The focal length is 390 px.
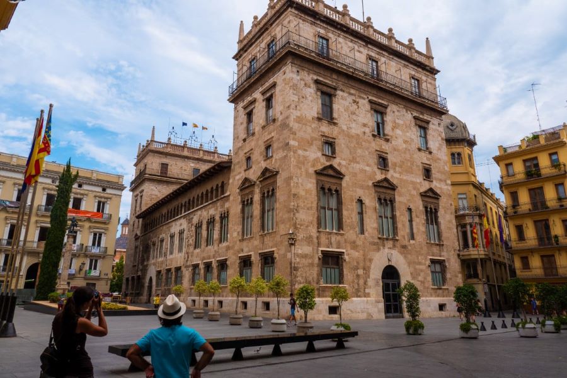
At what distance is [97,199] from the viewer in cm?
5528

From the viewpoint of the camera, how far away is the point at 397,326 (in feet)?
66.9

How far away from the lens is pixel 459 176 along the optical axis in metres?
42.4

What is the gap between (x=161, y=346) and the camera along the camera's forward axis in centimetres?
409

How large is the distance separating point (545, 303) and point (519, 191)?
26.7 m

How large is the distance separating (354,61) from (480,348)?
2462 centimetres

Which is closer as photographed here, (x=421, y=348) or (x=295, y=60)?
(x=421, y=348)

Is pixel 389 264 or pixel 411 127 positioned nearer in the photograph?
pixel 389 264

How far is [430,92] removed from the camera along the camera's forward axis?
3703 cm

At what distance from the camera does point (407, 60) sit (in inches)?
1407

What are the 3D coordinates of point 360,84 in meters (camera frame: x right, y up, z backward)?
(6.21, 8.44, -31.16)

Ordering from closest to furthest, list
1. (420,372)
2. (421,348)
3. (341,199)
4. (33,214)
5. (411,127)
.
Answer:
(420,372) → (421,348) → (341,199) → (411,127) → (33,214)

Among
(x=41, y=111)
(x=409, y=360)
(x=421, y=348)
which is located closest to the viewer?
(x=409, y=360)

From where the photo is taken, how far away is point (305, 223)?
24.8 meters

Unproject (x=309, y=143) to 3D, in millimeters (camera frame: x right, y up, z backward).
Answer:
(1761, 3109, -26719)

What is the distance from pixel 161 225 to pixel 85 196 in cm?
1429

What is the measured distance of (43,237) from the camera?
50.3 m

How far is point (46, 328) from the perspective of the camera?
17.4 metres

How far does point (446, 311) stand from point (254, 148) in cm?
1996

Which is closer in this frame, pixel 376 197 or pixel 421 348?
pixel 421 348

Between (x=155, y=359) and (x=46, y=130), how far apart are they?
50.7ft

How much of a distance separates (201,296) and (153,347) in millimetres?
31638

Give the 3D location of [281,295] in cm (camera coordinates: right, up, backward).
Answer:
(-13, -631, -2303)
